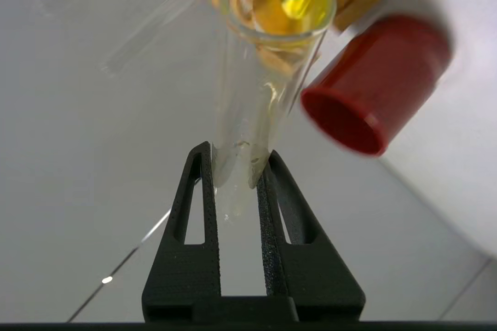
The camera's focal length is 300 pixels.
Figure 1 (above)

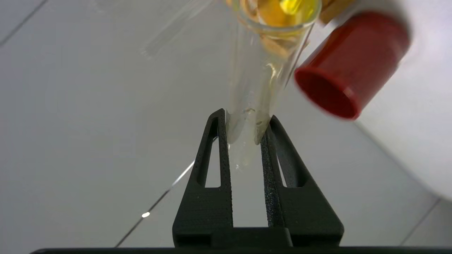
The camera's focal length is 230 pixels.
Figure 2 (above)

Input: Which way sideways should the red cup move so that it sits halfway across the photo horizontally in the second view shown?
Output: left
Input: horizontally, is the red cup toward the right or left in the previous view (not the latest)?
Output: right
